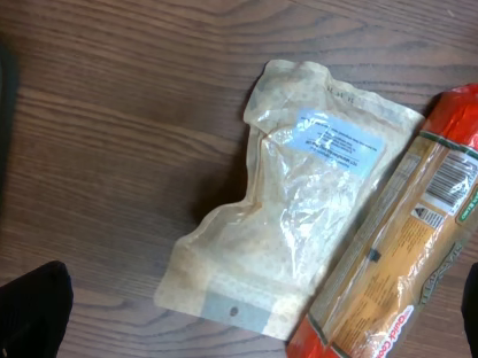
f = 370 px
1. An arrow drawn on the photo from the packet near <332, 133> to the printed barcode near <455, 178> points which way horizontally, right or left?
Right.
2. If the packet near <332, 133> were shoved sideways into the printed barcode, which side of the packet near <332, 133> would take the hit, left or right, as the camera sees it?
Right.
